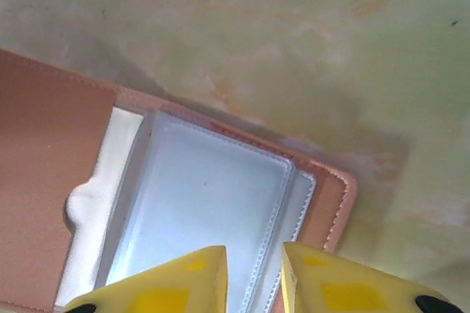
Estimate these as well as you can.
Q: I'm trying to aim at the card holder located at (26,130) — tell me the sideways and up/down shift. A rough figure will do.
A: 9 centimeters left / 0 centimeters up.
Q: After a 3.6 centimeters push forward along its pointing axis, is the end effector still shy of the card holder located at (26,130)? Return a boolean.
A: True
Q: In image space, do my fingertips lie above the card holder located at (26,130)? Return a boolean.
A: False.
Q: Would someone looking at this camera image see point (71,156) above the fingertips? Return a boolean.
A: True.
